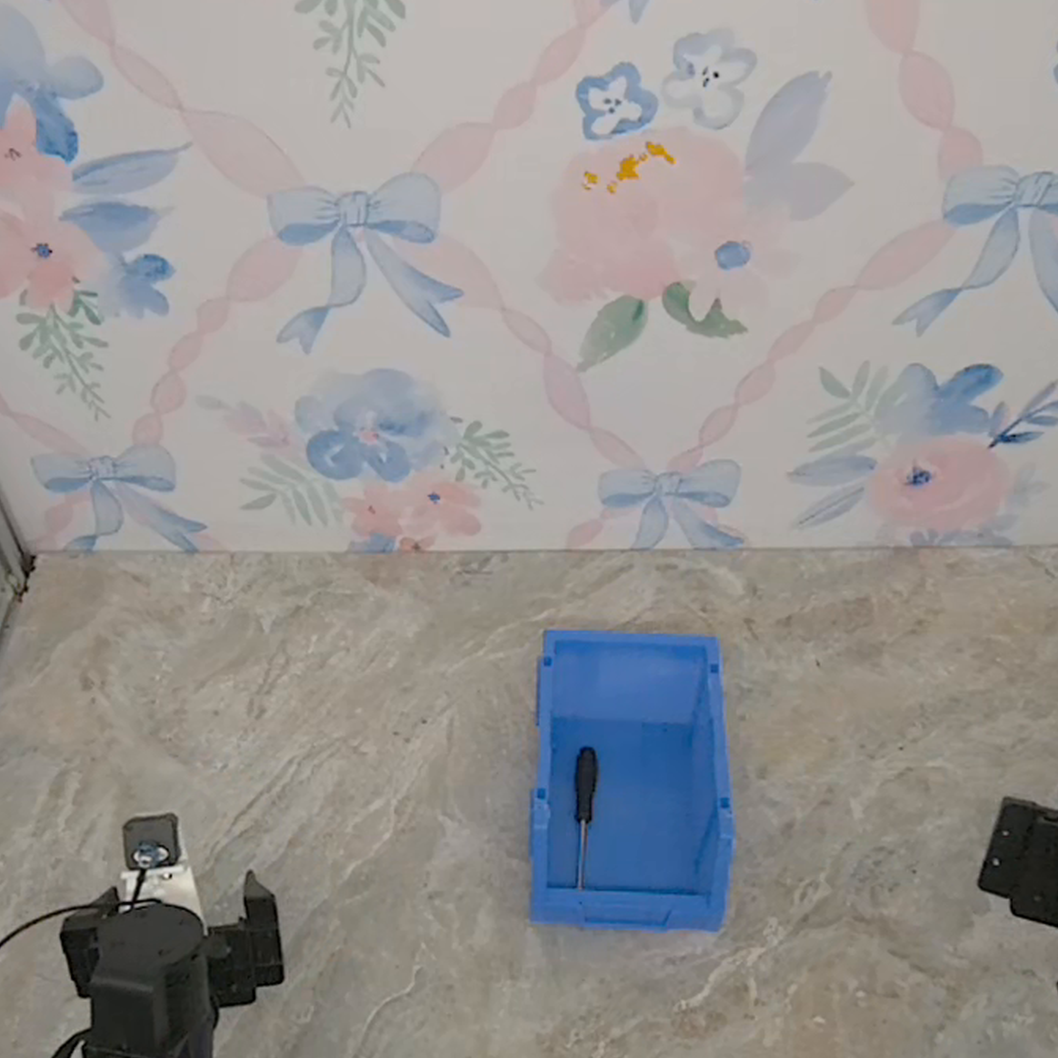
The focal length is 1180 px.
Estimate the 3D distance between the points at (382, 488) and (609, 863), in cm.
45.5
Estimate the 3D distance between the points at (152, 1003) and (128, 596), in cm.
66.4
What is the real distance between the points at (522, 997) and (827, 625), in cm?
49.6
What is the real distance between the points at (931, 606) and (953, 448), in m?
0.156
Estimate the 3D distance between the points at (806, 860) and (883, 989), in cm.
12.4
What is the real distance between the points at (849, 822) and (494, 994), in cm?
34.9
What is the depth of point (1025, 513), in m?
1.217
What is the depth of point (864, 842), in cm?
102.2
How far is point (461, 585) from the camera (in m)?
1.207
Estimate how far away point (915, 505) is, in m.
1.217
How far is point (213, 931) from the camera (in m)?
0.762
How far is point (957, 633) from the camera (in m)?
1.167
